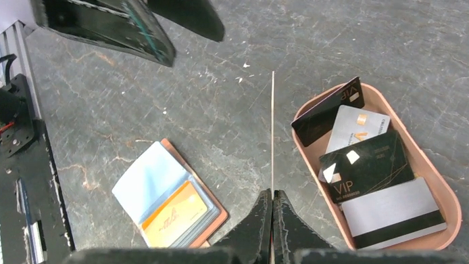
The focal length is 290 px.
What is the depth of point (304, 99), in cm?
37.8
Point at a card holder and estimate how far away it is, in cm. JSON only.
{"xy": [436, 183], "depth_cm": 26.7}
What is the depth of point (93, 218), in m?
0.418
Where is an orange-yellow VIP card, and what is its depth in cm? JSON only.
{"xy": [181, 210], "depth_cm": 35.8}
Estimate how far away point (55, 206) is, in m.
0.450
